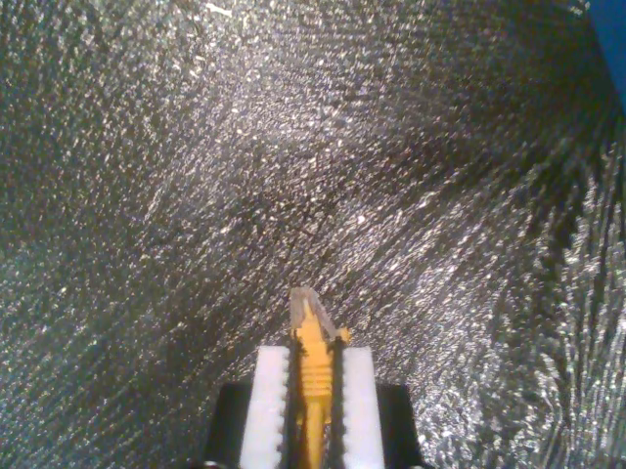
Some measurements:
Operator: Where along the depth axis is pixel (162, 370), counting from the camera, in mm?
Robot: About 312 mm.
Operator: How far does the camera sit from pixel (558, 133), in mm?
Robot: 316 mm or so.
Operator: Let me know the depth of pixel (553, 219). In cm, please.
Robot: I'd estimate 31.2 cm.
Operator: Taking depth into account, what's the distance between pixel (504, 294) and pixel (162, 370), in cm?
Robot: Roughly 18.2 cm in a straight line.
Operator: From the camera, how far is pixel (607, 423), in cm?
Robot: About 30.8 cm from the camera.
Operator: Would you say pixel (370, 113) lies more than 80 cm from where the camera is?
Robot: no
